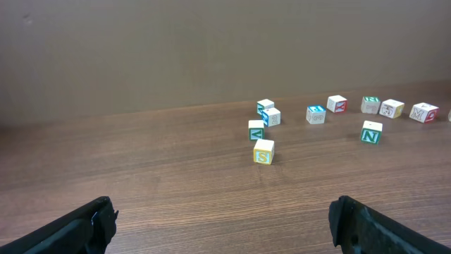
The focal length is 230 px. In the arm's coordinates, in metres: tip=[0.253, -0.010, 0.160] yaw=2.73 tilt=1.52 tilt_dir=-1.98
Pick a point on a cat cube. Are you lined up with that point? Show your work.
Cat cube: pixel (263, 148)
Where the gripper would land, going straight down: below the picture
Error right in the picture ≈ 0.053 m
Error up in the picture ≈ 0.248 m
Picture right, in the arm's axes = (cos(yaw), sin(yaw)) = (cos(2.73), sin(2.73)) = (-0.916, 0.400)
Picture up, in the arm's axes = (-sin(yaw), cos(yaw)) = (-0.400, -0.916)
Move = error right × picture right + error up × picture up = 0.053 × (-0.916, 0.400) + 0.248 × (-0.400, -0.916) = (-0.148, -0.206) m
New position = tip + move = (0.253, -0.010) + (-0.148, -0.206) = (0.105, -0.216) m
Length of the move = √((-0.148)² + (-0.206)²) = 0.254 m
Lined up (within 0.02 m)? 0.254 ≥ 0.02, so no
